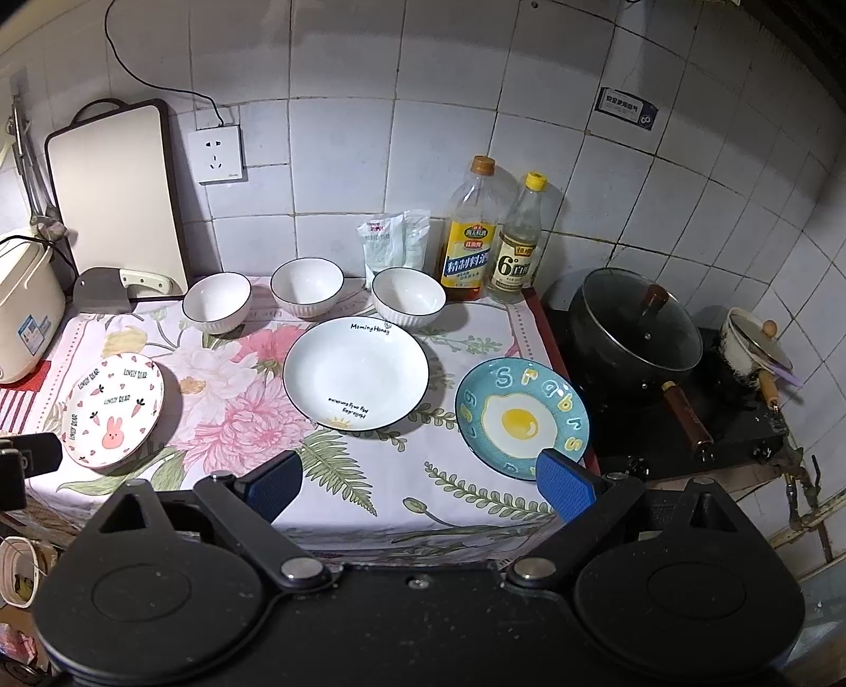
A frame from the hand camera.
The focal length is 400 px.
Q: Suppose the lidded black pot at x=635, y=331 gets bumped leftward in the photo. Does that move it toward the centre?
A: Yes
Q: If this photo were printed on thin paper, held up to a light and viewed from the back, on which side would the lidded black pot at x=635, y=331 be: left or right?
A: Left
